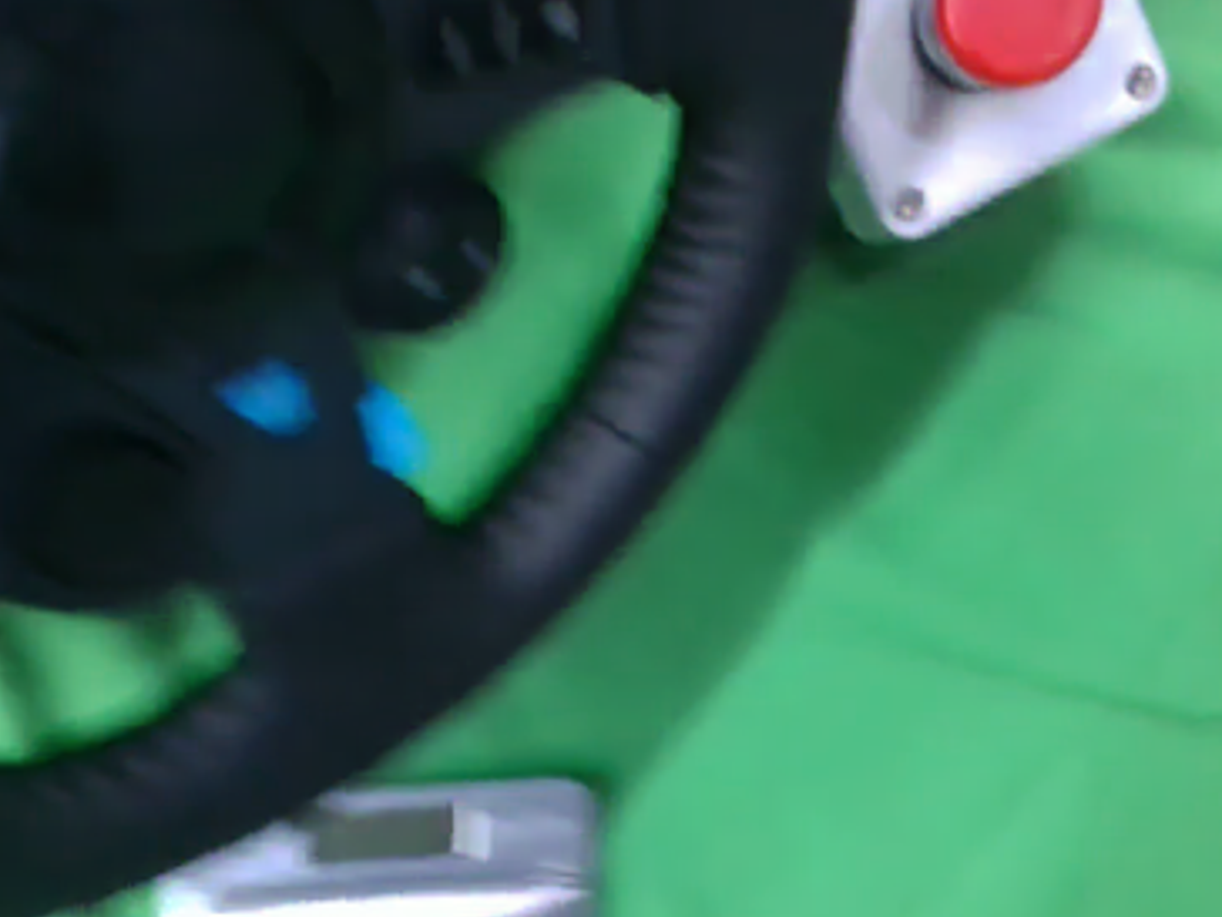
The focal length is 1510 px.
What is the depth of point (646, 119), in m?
0.364
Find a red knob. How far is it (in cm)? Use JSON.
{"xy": [985, 35], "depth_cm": 28.7}
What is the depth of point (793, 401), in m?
0.380
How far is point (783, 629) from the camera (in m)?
0.392
